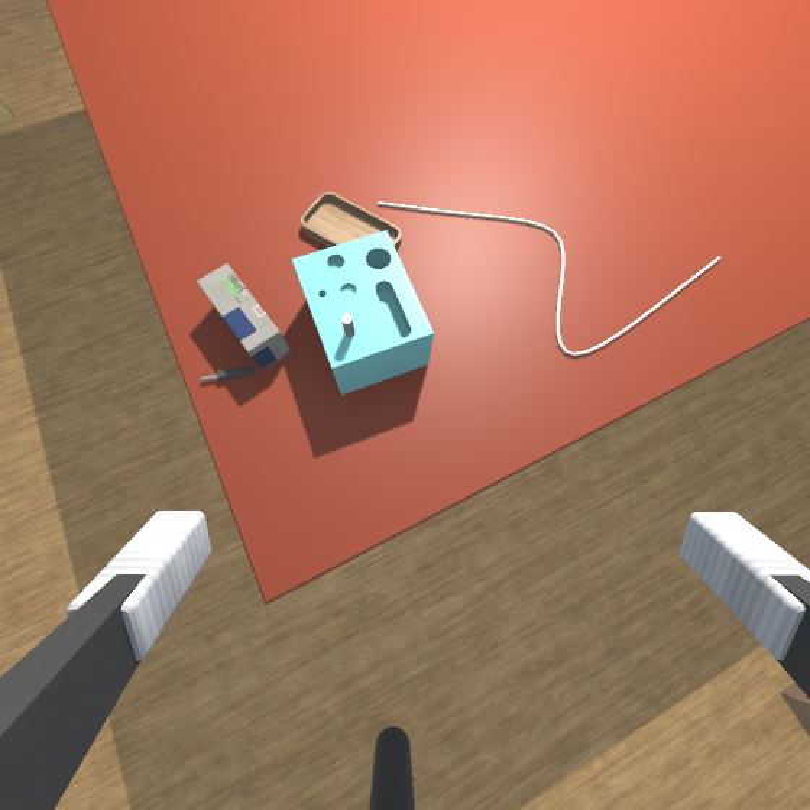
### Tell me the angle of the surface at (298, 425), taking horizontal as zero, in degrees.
0

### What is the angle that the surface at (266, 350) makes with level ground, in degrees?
89

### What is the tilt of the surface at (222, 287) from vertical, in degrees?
90

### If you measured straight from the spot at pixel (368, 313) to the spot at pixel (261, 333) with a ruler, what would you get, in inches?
4

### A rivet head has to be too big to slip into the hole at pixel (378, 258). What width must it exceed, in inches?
1

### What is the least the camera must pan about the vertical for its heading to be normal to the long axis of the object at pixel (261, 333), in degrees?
52

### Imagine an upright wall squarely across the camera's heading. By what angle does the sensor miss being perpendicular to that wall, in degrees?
18

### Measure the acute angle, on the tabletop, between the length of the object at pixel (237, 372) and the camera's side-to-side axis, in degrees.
10

